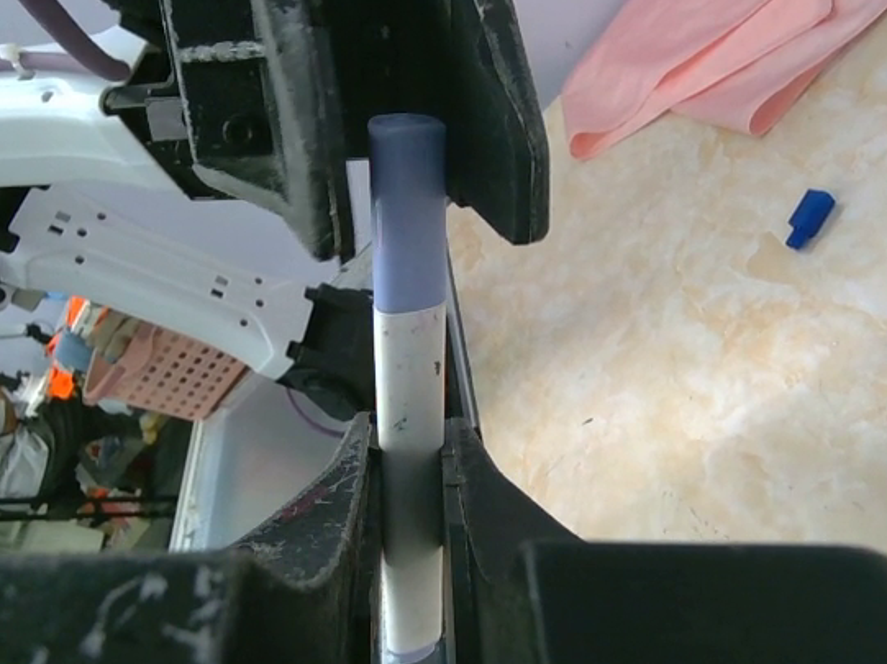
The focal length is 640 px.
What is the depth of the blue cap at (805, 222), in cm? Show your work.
True size ≈ 3.5 cm
Edges: (790, 247), (825, 191)
Size in pixels = √((825 - 790)² + (247 - 191)²) = 66 px
Distance from the camera = focal length × true size / size in pixels = 640 × 3.5 / 66 = 33.9 cm
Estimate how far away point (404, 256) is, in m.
0.102
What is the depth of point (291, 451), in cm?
75.3
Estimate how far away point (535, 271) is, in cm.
54.7
